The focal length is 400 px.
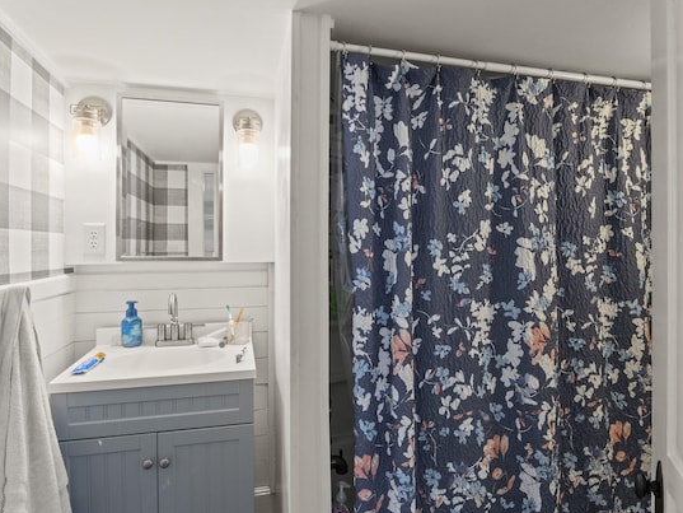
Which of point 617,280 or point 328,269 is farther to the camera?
point 617,280

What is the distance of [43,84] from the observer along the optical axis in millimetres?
1799

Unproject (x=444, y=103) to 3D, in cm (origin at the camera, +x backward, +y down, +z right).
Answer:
(-164, -62, 42)

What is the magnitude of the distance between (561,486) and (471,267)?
1.09 m

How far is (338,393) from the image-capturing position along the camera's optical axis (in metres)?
1.64

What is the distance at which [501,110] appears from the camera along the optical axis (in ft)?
5.58

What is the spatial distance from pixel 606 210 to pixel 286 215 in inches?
57.7

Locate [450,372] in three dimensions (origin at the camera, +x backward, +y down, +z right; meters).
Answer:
(-1.61, 0.46, 0.44)

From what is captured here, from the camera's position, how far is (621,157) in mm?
1841

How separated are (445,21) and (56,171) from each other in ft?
6.15

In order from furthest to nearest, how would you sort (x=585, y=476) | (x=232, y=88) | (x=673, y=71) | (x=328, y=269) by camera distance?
(x=232, y=88) → (x=585, y=476) → (x=328, y=269) → (x=673, y=71)

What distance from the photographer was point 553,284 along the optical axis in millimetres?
1701

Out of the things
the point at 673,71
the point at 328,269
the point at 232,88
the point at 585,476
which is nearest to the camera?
the point at 673,71

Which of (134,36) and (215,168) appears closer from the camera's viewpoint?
(134,36)

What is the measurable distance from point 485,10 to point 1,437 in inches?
86.2

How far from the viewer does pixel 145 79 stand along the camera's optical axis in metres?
2.03

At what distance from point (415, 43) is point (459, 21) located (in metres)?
0.22

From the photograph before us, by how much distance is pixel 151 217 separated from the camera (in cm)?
216

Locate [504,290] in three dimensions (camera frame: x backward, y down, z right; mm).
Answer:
(-1703, 146, 687)

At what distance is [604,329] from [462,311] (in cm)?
73

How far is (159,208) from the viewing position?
217 centimetres

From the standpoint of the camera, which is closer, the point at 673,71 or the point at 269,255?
the point at 673,71

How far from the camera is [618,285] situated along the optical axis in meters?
1.85
